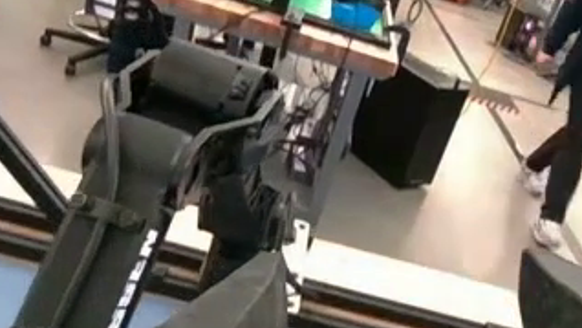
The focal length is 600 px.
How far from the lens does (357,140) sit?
3042 millimetres

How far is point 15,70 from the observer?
2901 millimetres

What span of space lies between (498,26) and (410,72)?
2639mm

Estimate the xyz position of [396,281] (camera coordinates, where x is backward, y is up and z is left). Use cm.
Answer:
(-78.2, -15.7, -14.2)

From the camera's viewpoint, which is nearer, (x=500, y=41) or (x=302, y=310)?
(x=302, y=310)

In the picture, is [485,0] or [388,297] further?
[485,0]

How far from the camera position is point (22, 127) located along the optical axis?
2.449m

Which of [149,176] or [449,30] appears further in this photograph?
[449,30]

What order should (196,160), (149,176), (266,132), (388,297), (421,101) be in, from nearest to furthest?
(149,176)
(196,160)
(266,132)
(388,297)
(421,101)

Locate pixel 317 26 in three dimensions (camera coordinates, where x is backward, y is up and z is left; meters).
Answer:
(-1.924, 0.439, -0.089)

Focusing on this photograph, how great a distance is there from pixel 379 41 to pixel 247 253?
4.755 ft

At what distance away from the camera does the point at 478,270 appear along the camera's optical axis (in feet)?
7.936

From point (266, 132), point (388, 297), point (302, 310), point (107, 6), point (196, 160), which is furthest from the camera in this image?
point (107, 6)

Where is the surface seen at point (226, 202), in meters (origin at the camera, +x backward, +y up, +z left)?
(-0.551, -0.036, 0.058)

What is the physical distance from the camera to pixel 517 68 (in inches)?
204.96

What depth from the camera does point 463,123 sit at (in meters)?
4.112

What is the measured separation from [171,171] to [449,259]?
2313mm

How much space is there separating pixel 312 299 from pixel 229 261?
0.125 m

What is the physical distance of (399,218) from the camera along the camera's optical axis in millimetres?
2648

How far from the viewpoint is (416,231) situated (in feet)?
8.461

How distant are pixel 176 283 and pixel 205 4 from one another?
51.92 inches

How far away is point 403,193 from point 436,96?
20.31 inches

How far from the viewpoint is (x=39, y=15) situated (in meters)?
3.650
